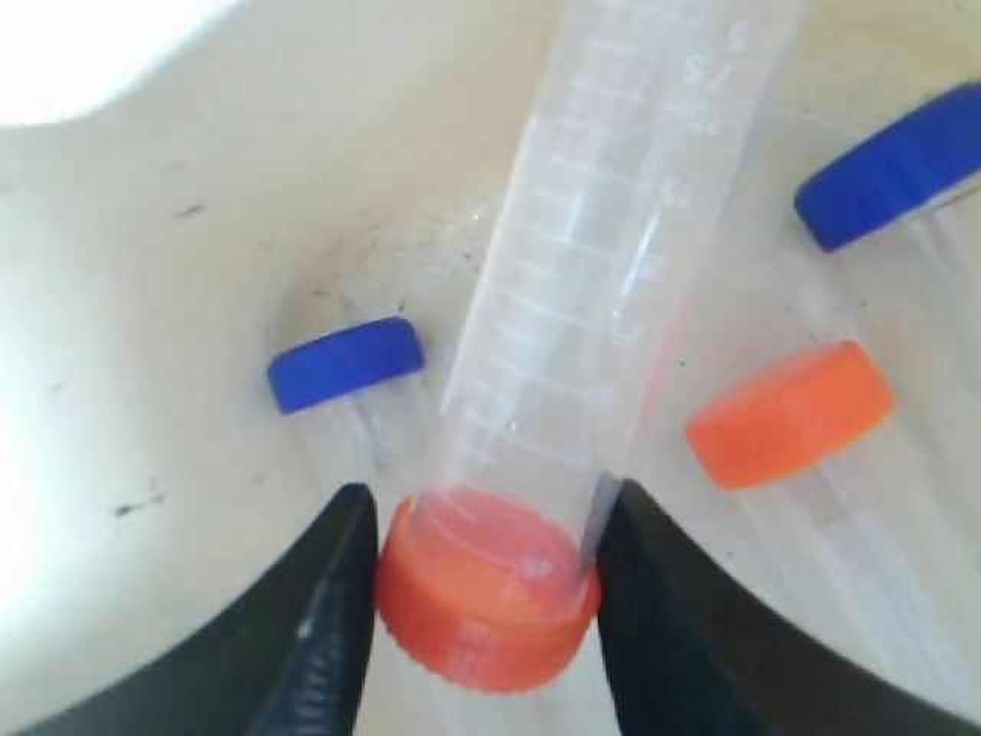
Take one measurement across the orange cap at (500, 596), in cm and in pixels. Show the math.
Actual size: about 3.1 cm
Edges: (380, 559), (589, 624)
Size in pixels = sqrt((589 - 380)^2 + (624 - 559)^2) = 219 px
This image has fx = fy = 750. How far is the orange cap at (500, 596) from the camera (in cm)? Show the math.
Distance from the camera = focal length * actual size / size in pixels = 750 * 3.1 / 219 = 10.6 cm
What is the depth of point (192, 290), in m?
0.145
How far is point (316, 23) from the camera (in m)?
0.102
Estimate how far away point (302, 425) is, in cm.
18.1
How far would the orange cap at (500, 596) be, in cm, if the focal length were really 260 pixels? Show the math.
Distance from the camera = focal length * actual size / size in pixels = 260 * 3.1 / 219 = 3.7 cm
